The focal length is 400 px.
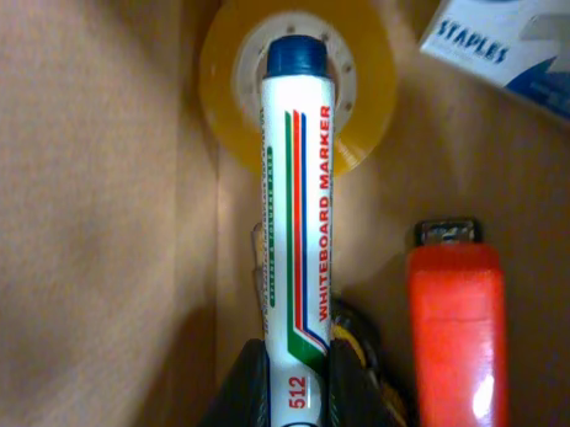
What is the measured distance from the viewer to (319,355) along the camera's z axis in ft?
0.28

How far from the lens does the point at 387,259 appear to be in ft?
0.42

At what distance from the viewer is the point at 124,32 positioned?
9.0 centimetres

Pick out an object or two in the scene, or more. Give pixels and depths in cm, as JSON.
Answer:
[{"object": "stapler", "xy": [456, 327], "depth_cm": 8.4}, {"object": "tape roll", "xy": [361, 94], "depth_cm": 10.8}, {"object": "marker", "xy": [299, 229], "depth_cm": 7.9}]

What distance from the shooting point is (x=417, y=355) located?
0.295ft

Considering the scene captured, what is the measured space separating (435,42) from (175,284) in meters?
0.10

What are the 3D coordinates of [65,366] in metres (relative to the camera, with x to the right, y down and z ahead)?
(-0.049, 0.034, 0.091)

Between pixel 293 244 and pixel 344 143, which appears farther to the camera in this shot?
pixel 344 143

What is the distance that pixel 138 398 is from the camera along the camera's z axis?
4.73 inches

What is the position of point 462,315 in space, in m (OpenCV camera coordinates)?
(0.038, 0.022, 0.083)

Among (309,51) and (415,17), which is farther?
(415,17)

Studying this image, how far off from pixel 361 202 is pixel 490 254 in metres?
0.05

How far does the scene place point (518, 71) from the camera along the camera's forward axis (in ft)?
0.30

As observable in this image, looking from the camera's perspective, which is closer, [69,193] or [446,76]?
[69,193]

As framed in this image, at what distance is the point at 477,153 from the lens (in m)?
0.11

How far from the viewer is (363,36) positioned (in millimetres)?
105

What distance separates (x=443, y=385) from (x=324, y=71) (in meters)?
0.07

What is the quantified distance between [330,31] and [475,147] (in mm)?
52
